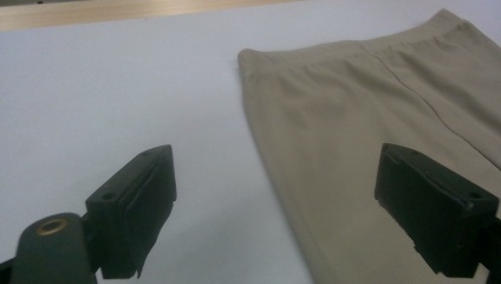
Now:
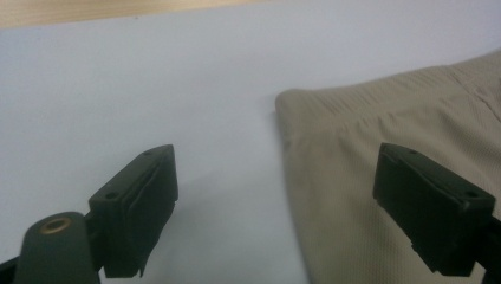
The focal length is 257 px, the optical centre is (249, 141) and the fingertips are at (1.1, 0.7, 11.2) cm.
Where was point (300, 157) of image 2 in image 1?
[253, 87]
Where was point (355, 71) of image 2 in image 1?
[291, 42]
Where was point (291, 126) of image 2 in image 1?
[245, 68]
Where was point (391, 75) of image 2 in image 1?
[315, 44]
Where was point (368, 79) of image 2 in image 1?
[299, 47]
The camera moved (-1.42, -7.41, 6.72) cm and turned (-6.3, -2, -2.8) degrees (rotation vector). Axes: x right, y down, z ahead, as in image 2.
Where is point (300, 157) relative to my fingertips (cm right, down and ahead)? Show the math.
In image 1: (253, 87)
Lens distortion: small
Corrected for the turn = (253, 87) rotated by (6.3, 2, 2.8) degrees = (266, 57)
Shift in y = 57 - 157 = -100 px
Pixels from centre = 57 - 141 = -84 px
Depth = (focal length * move down - pixels from centre * move ahead) / shift = (257 * (-7.41) - (-84) * 6.72) / (-100) = (-1904.37 - (-564.48)) / (-100) = -1339.89 / (-100) = 13.4 cm
Right of the camera = (x - centre x) * depth / focal length = (300 - 249) * 13.4 / 257 = 2.7 cm
Down from the camera = (y - centre y) * depth / focal length = (157 - 141) * 13.4 / 257 = 0.8 cm
From the fingertips = (right, down, depth) - fingertips = (2.7, 0.8, 13.4) - (1.1, 0.7, 11.2) = (1.6, 0.1, 2.2) cm
Is that point where the fingertips would close? no
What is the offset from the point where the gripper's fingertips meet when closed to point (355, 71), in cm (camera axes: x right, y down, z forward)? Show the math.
In image 1: (291, 42)
Lens distortion: small
Corrected for the turn = (291, 42) rotated by (6.3, 2, 2.8) degrees = (308, 10)
Shift in y = 10 - 71 = -61 px
Pixels from centre = 10 - 141 = -131 px
Depth = (focal length * move down - pixels from centre * move ahead) / shift = (257 * (-7.41) - (-131) * 6.72) / (-61) = (-1904.37 - (-880.32)) / (-61) = -1024.05 / (-61) = 16.8 cm
Right of the camera = (x - centre x) * depth / focal length = (355 - 249) * 16.8 / 257 = 6.9 cm
Down from the camera = (y - centre y) * depth / focal length = (71 - 141) * 16.8 / 257 = -4.6 cm
From the fingertips = (right, down, depth) - fingertips = (6.9, -4.6, 16.8) - (1.1, 0.7, 11.2) = (5.8, -5.3, 5.6) cm
Is that point where the fingertips would close? no
